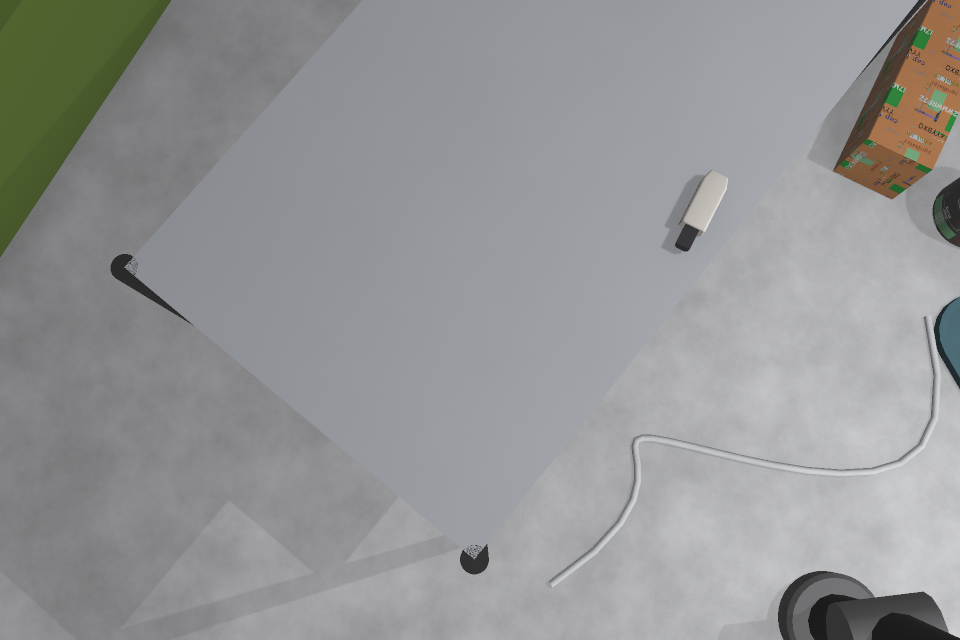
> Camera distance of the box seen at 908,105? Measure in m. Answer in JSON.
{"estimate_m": 0.915}
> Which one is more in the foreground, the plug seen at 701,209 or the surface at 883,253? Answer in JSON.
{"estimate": "plug seen at 701,209"}
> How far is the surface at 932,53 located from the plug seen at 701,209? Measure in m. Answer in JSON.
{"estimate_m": 0.505}
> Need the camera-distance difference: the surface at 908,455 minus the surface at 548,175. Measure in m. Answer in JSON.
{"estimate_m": 0.384}
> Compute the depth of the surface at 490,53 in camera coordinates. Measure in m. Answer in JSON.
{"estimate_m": 0.577}
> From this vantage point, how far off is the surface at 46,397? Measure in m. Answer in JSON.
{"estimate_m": 0.966}
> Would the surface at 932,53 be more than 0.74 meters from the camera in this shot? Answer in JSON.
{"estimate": true}
